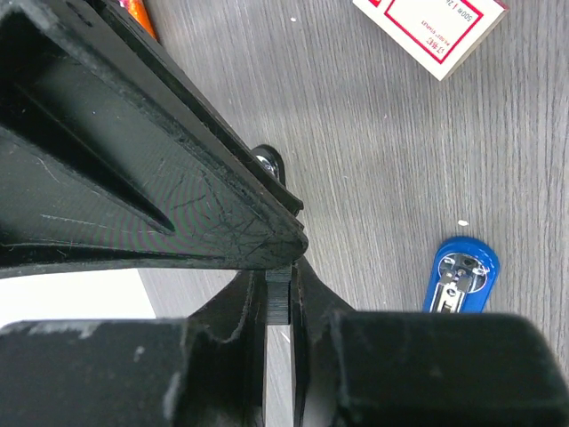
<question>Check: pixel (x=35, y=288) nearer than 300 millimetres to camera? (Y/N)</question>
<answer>N</answer>
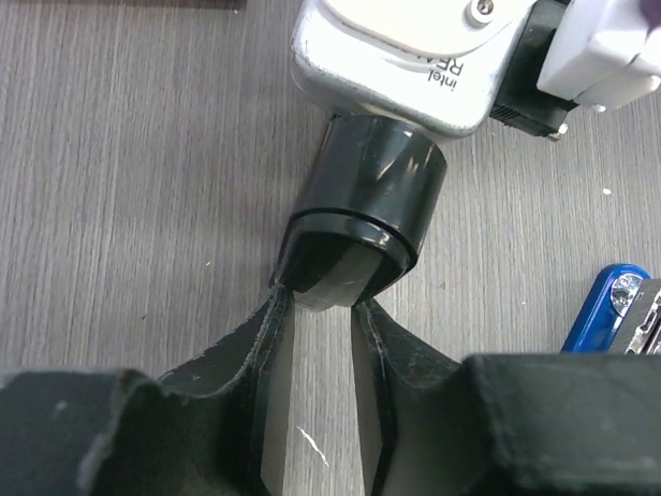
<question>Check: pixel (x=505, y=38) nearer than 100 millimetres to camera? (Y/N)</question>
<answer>Y</answer>
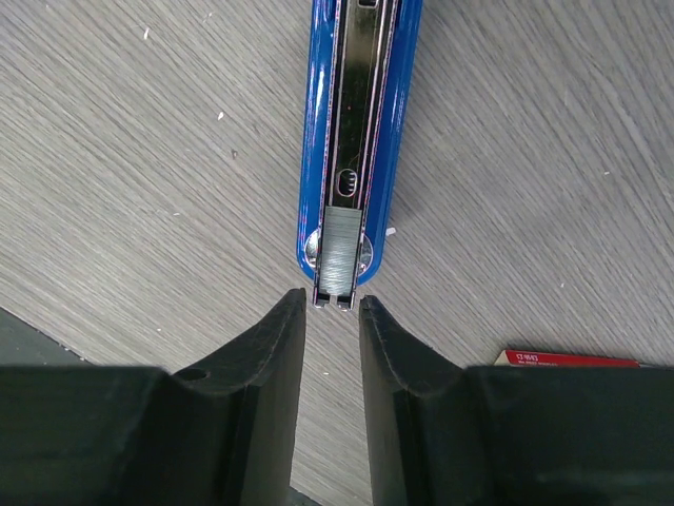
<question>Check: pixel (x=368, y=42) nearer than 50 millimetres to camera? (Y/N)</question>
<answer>N</answer>
